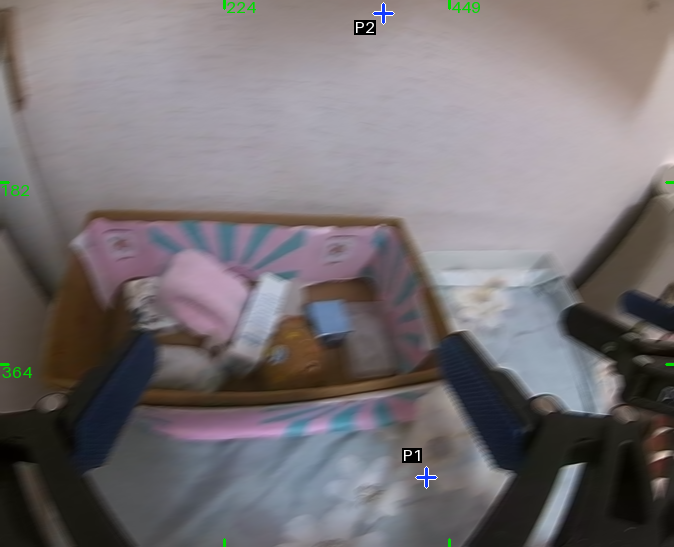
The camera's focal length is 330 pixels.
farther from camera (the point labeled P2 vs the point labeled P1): point labeled P1
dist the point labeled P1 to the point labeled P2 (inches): 17.2
